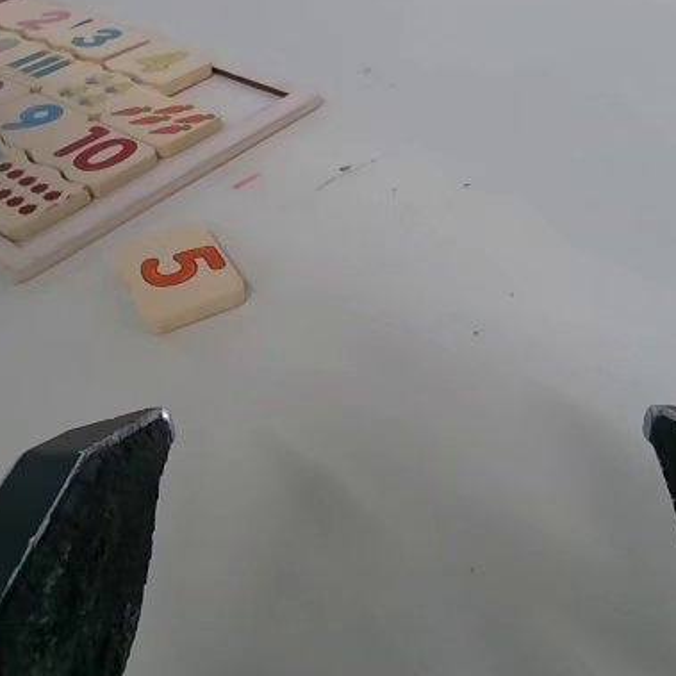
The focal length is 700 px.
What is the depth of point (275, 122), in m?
0.240
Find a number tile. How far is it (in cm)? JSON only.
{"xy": [177, 273], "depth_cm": 18.4}
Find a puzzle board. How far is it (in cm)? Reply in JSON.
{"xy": [31, 122], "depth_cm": 24.0}
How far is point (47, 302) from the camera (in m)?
0.183
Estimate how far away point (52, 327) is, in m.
0.177
